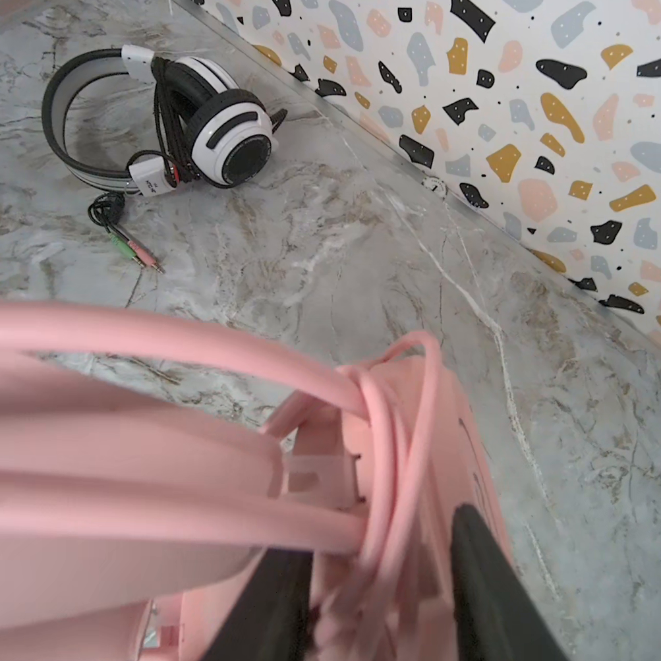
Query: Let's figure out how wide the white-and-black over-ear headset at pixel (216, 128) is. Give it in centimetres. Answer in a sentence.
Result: I'd estimate 13.7 centimeters.
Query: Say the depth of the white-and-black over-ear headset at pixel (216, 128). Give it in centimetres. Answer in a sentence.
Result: The white-and-black over-ear headset at pixel (216, 128) sits about 45.1 centimeters away.
